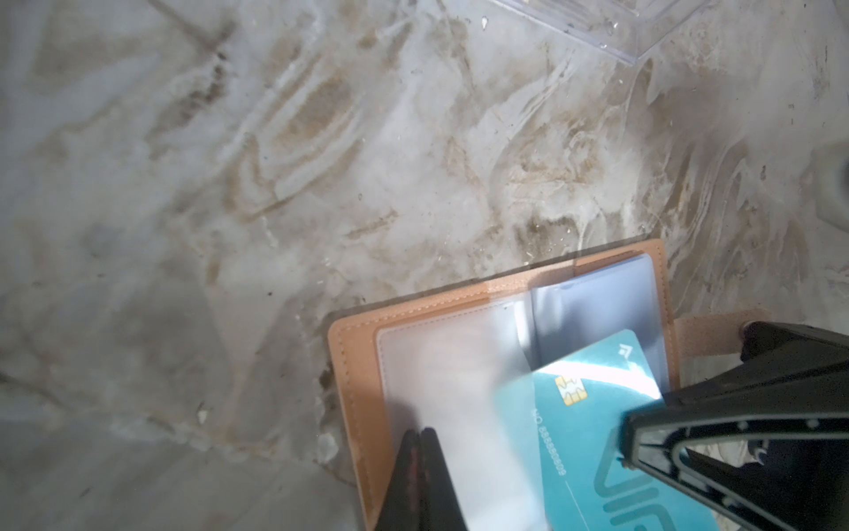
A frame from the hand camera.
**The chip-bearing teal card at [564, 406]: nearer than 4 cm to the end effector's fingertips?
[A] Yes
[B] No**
B

